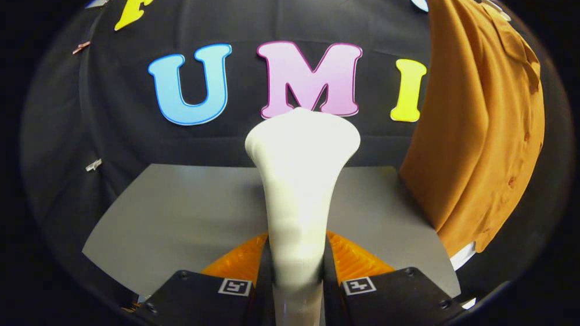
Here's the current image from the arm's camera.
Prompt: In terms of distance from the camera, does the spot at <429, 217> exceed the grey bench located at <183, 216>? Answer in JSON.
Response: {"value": false}

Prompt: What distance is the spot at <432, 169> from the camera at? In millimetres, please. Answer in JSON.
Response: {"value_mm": 192}

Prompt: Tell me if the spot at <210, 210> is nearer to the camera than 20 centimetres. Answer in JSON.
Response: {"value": false}

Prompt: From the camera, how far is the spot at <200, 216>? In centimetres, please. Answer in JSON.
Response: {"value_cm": 24.0}

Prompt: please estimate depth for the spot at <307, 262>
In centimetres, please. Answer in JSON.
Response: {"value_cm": 10.3}

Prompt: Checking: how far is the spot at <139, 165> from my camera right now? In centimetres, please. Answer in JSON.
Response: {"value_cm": 70.1}

